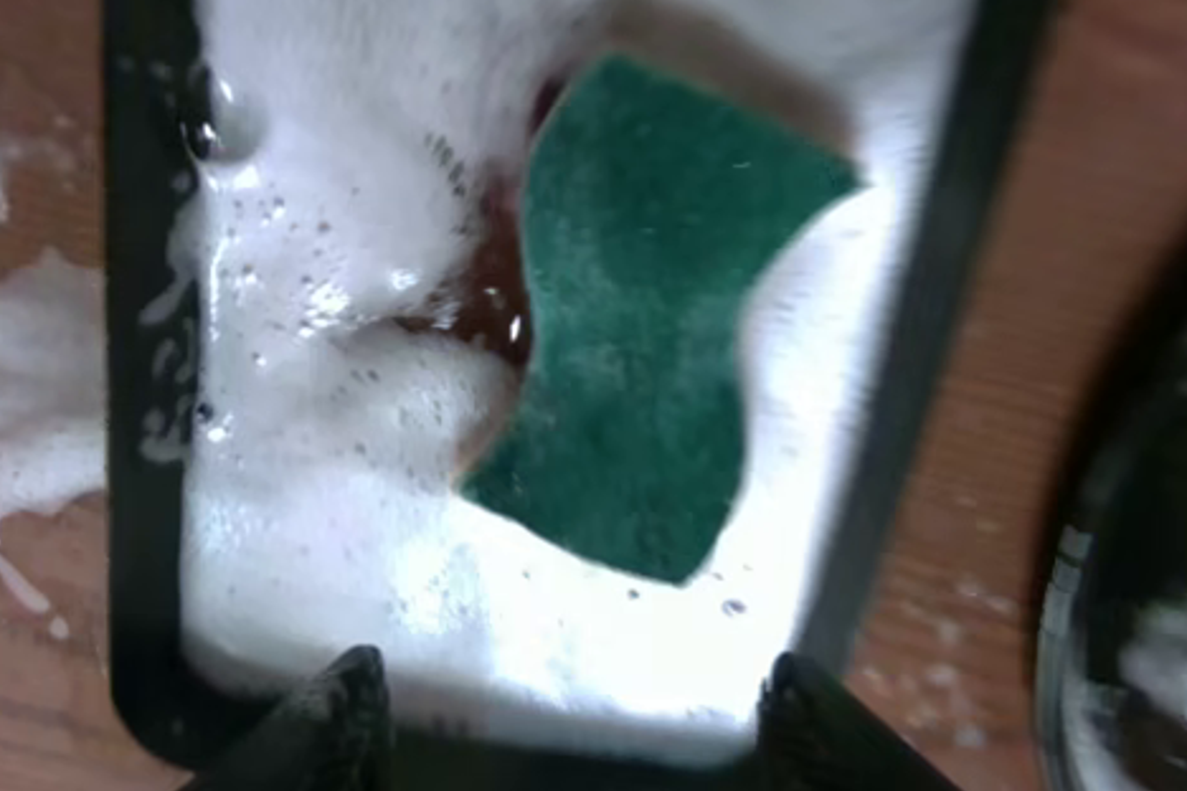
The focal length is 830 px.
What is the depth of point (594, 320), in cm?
19.5
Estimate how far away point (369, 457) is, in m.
0.222
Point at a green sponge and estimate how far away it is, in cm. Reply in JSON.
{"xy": [645, 325], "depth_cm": 19.3}
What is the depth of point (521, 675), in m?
0.241
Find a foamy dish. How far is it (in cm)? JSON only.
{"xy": [140, 452], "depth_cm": 21.4}
